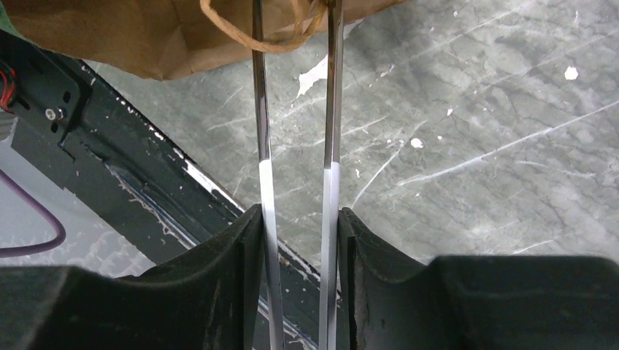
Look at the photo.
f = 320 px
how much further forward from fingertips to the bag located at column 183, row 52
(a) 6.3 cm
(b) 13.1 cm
b
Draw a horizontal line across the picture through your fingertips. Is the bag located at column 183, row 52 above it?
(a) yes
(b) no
a
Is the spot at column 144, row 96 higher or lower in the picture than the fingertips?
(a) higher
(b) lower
a
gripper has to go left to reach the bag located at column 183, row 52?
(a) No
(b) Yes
b
